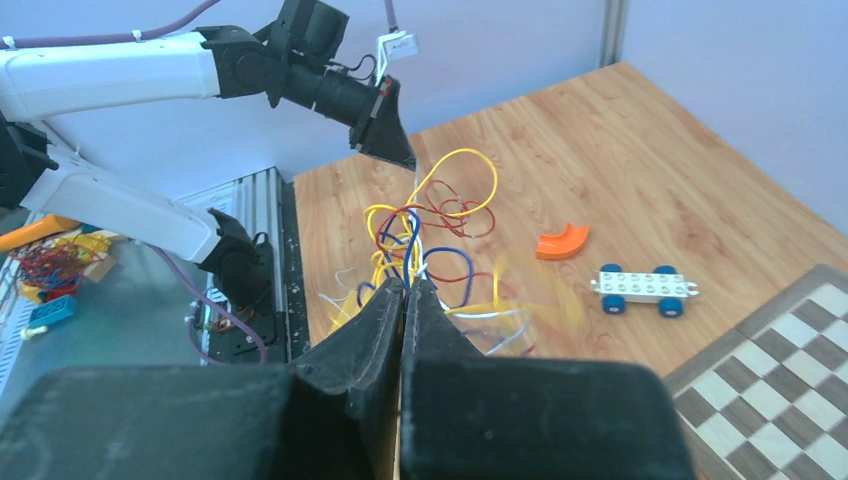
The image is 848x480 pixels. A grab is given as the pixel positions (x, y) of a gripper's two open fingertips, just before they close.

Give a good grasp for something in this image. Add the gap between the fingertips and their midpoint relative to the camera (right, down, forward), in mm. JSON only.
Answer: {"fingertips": [[630, 267], [642, 321]], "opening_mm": 79, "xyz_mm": [275, 71, 542]}

